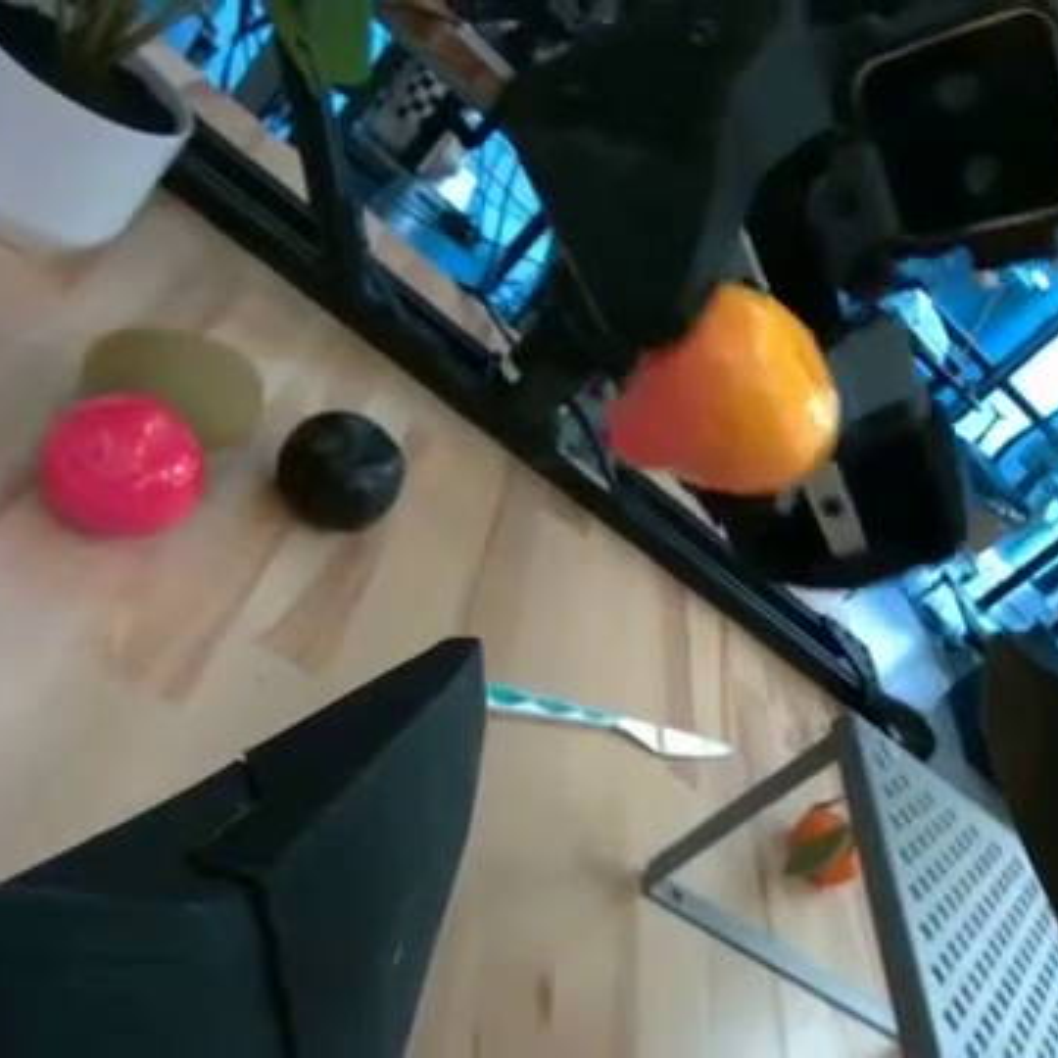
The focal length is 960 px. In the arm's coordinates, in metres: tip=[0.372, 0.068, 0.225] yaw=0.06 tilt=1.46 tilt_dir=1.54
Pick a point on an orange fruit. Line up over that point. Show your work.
Orange fruit: pixel (721, 412)
Going straight down, the gripper lands: below the picture
Error right in the picture: about -0.015 m
Error up in the picture: about 0.036 m
Picture right, in the arm's axes = (cos(yaw), sin(yaw)) = (cos(0.06), sin(0.06)) = (0.998, 0.060)
Picture up, in the arm's axes = (-sin(yaw), cos(yaw)) = (-0.060, 0.998)
Move = error right * picture right + error up * picture up = -0.015 * (0.998, 0.060) + 0.036 * (-0.060, 0.998) = (-0.017, 0.035) m
Goal = tip + move = (0.372, 0.068) + (-0.017, 0.035) = (0.355, 0.103) m
Distance to move = sqrt((-0.017)^2 + 0.035^2) = 0.039 m
Lined up to begin with (within 0.02 m)? 0.039 >= 0.02, so no
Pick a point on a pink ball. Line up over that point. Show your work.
Pink ball: pixel (121, 456)
Going straight down, the gripper lands: below the picture
Error right in the picture: about -0.112 m
Error up in the picture: about 0.230 m
Picture right, in the arm's axes = (cos(yaw), sin(yaw)) = (cos(0.06), sin(0.06)) = (0.998, 0.060)
Picture up, in the arm's axes = (-sin(yaw), cos(yaw)) = (-0.060, 0.998)
Move = error right * picture right + error up * picture up = -0.112 * (0.998, 0.060) + 0.230 * (-0.060, 0.998) = (-0.126, 0.223) m
Goal = tip + move = (0.372, 0.068) + (-0.126, 0.223) = (0.246, 0.291) m
Distance to move = sqrt((-0.126)^2 + 0.223^2) = 0.256 m
Lined up to begin with (within 0.02 m)? 0.256 >= 0.02, so no
